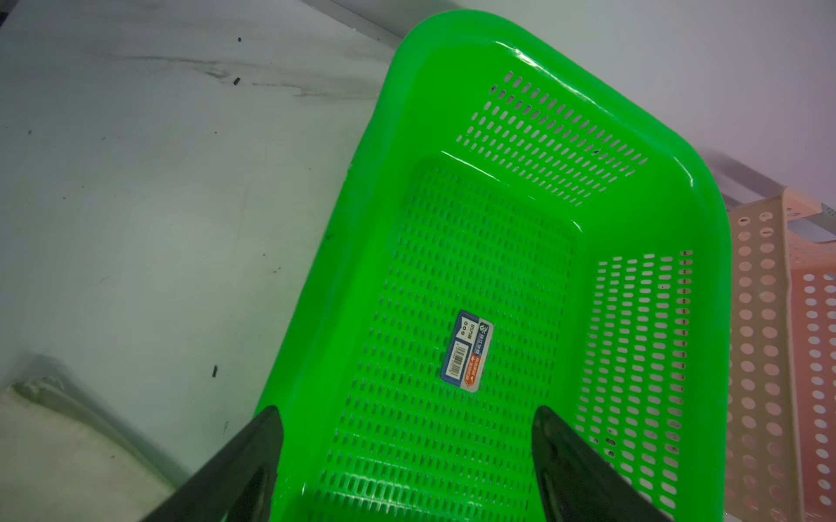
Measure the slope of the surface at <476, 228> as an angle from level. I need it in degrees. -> Roughly 2 degrees.
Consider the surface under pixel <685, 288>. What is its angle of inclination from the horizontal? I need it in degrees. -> Roughly 86 degrees.
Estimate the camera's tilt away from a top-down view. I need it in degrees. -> Roughly 20 degrees.
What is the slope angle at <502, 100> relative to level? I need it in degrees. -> Roughly 83 degrees.
